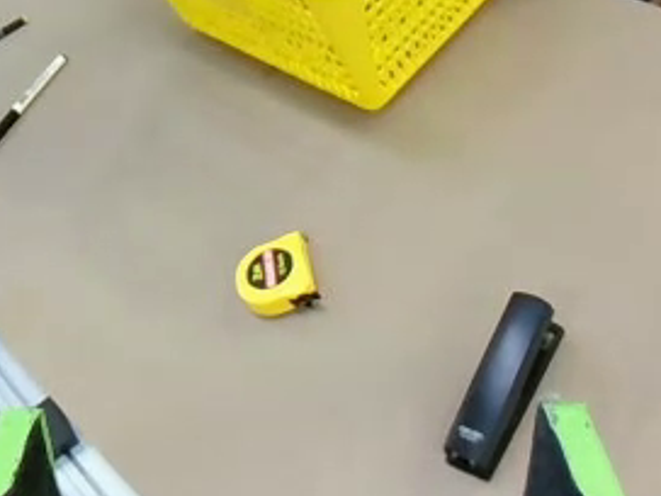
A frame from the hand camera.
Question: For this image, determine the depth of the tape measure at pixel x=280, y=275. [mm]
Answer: Roughly 665 millimeters from the viewpoint.

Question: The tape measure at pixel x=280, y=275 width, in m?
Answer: Best guess: 0.062 meters.

